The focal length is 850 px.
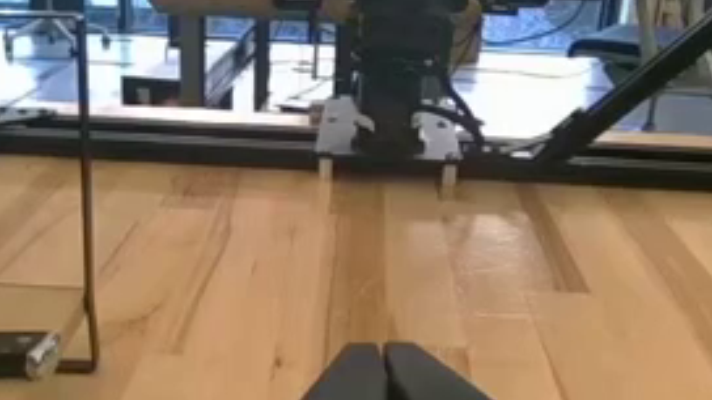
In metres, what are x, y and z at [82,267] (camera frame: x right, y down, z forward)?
(-0.182, 0.045, 0.554)

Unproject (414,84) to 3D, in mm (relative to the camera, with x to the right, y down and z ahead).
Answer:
(50, -99, 740)

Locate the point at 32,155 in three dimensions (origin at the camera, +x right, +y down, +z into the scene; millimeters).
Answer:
(-299, -41, 771)

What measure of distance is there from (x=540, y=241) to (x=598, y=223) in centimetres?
7.1

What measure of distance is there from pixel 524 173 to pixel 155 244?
0.35 meters

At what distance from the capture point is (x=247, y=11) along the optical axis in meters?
2.06

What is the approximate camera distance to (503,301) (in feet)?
1.79

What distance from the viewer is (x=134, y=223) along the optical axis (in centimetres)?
63.5

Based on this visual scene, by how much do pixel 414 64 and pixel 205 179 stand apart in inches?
8.13

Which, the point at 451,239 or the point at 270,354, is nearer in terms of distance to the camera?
the point at 270,354

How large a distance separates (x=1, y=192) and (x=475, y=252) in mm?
382

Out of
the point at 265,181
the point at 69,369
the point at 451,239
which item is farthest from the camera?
the point at 265,181

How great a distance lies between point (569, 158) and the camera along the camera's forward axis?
31.19 inches

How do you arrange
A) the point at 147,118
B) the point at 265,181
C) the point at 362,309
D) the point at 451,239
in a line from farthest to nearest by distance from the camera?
1. the point at 147,118
2. the point at 265,181
3. the point at 451,239
4. the point at 362,309

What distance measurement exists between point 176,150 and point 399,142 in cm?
20.4

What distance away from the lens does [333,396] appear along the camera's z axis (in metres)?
0.09

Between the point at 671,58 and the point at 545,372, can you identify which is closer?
the point at 545,372

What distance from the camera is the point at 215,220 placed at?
2.131 ft

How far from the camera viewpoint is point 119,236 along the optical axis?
611mm

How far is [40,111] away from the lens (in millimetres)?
846

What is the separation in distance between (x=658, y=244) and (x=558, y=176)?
145 mm

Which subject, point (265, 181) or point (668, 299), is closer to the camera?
point (668, 299)

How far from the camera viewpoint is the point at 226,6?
81.43 inches
